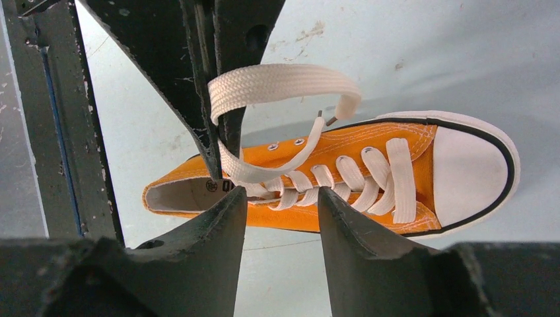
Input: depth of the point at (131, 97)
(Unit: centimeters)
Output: 30.7
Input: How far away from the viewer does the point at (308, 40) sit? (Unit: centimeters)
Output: 23.4
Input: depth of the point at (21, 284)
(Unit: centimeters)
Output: 3.2
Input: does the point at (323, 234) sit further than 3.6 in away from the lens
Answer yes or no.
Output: Yes
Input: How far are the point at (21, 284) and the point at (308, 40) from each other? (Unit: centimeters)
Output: 23.6
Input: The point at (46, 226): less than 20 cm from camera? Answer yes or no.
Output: No
